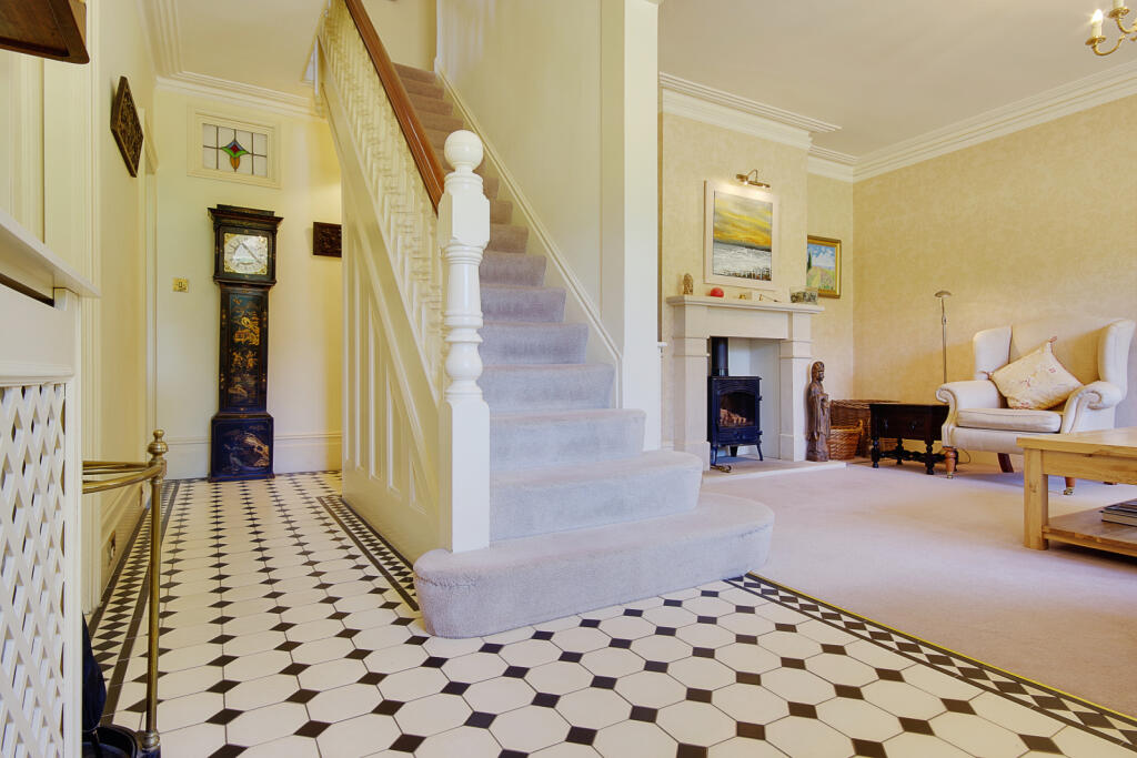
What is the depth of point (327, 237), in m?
4.70
